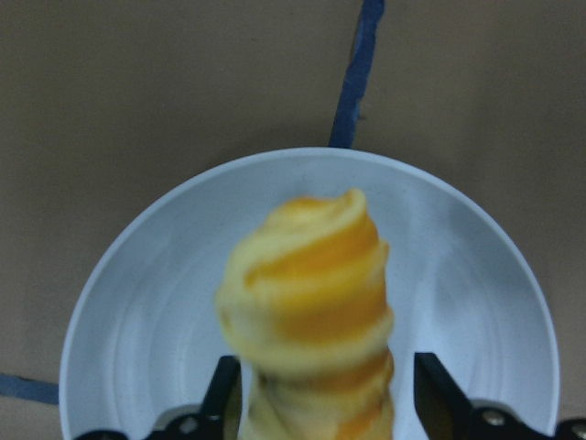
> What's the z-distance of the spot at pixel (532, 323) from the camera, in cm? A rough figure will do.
18
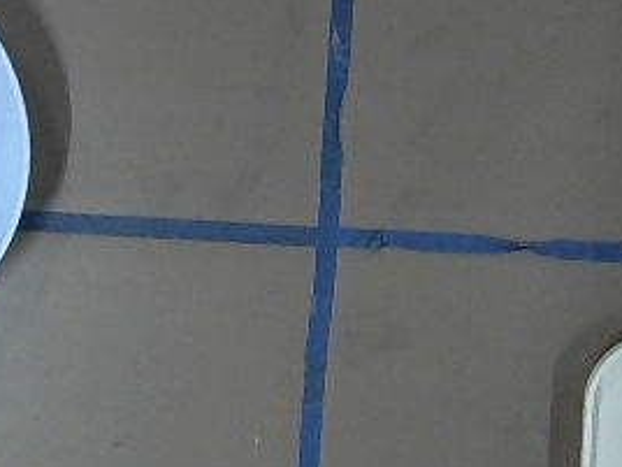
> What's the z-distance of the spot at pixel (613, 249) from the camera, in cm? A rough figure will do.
52
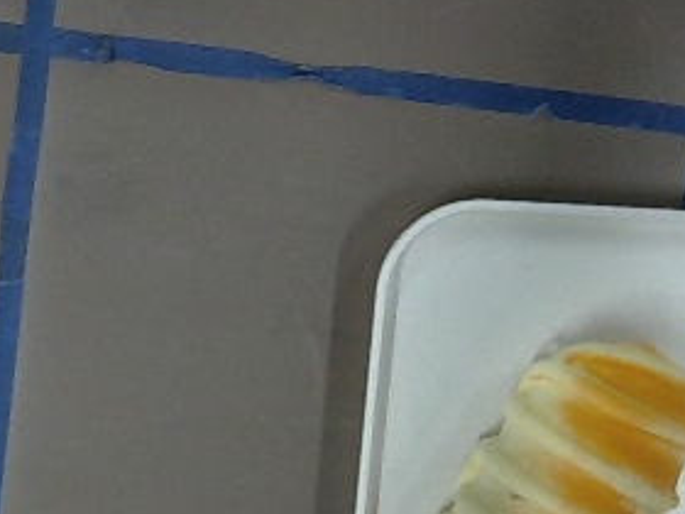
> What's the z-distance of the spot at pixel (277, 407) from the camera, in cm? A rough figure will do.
41
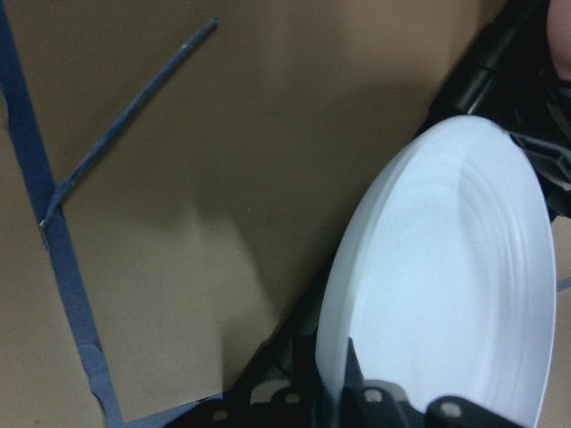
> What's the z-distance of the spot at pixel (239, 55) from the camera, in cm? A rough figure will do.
17
